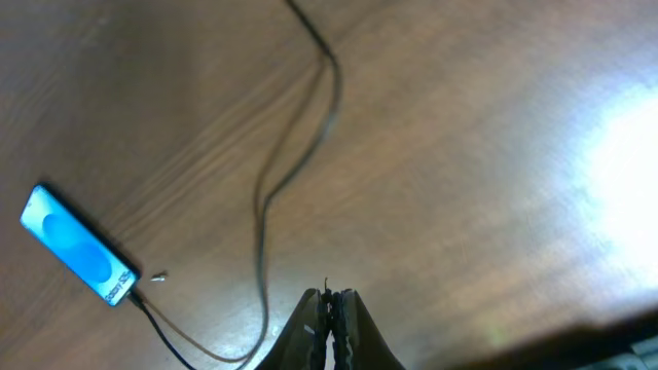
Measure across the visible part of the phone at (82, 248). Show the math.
True span ≈ 16.0 cm
Endpoints: (29, 199), (128, 291)
Apparent span = √((128 - 29)² + (291 - 199)²) = 135 px
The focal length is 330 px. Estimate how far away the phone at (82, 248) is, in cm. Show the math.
Depth = focal length · true span / apparent span = 330 · 16.0 / 135 = 39.1 cm
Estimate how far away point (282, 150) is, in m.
0.305
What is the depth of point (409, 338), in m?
0.331
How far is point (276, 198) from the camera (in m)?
0.321
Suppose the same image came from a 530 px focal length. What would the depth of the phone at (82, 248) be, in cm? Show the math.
Depth = focal length · true span / apparent span = 530 · 16.0 / 135 = 62.8 cm
